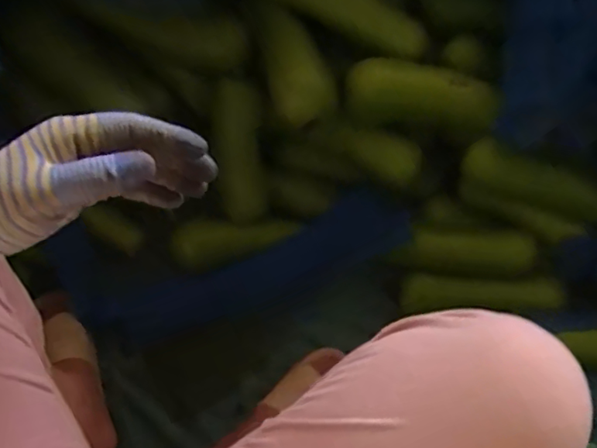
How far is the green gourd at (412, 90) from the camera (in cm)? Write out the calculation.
Opposite edges: (346, 89), (497, 100)
Real size ≈ 17.5 cm
Apparent size = √((497 - 346)² + (100 - 89)²) = 151 px
Focal length ≈ 560 px
Distance = focal length · real size / apparent size = 560 · 17.5 / 151 = 64.9 cm
